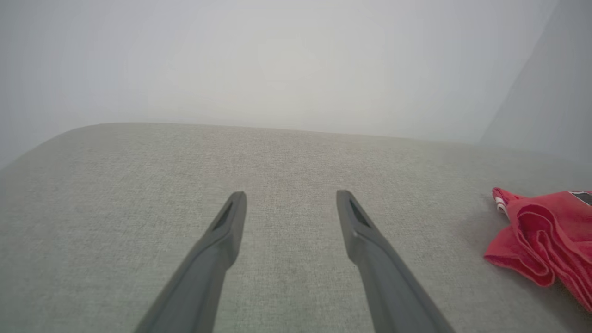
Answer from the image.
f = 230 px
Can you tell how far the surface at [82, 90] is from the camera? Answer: 49.4 centimeters, roughly.
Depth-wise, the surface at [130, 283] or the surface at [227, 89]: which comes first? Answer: The surface at [130, 283] is the nearer one.
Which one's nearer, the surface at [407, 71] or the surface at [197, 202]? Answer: The surface at [197, 202] is in front.
